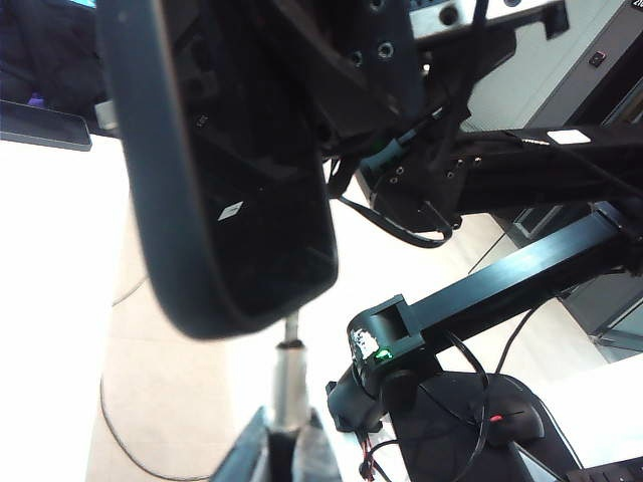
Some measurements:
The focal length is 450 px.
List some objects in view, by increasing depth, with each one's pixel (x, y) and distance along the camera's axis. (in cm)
1. black smartphone: [224, 163], 8.4 cm
2. black smartphone: [19, 123], 59.1 cm

